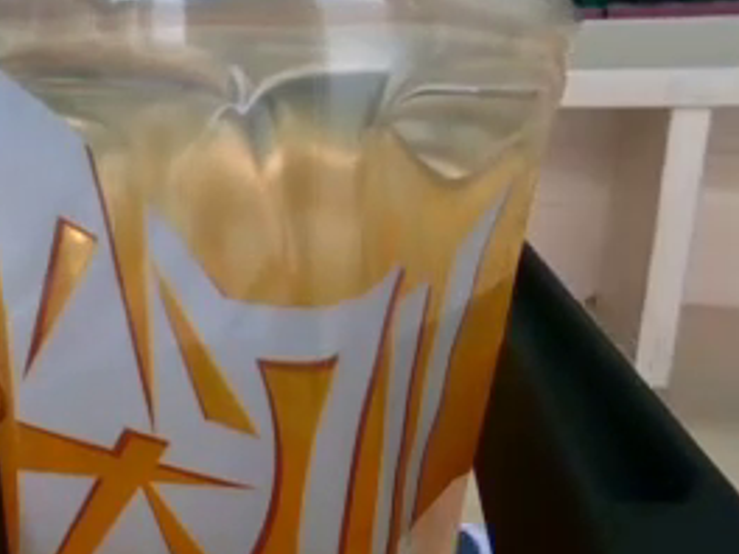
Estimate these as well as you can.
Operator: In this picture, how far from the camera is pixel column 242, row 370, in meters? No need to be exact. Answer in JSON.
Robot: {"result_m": 0.08}
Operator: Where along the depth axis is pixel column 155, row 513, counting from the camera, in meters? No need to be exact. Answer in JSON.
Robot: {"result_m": 0.08}
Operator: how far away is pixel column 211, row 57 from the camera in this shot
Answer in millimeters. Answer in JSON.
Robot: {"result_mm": 69}
